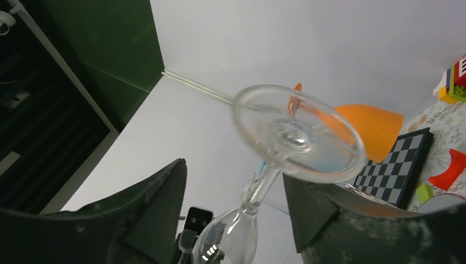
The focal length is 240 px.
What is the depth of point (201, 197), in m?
0.875
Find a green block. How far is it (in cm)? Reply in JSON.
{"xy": [424, 192], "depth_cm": 48.6}
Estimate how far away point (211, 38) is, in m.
0.819
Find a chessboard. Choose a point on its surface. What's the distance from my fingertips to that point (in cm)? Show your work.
Where the fingertips would meet: at (233, 164), depth: about 14.9 cm
Chessboard: at (387, 178), depth: about 62.1 cm
Forward = object depth - fingertip depth = 62.1 - 14.9 = 47.2 cm
Right of the fingertips: about 40.3 cm
Down from the fingertips: about 9.7 cm
Straight-line distance = sqrt(forward^2 + right^2 + down^2) = sqrt(47.2^2 + 40.3^2 + 9.7^2) = 62.8 cm
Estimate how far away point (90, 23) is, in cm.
127.2
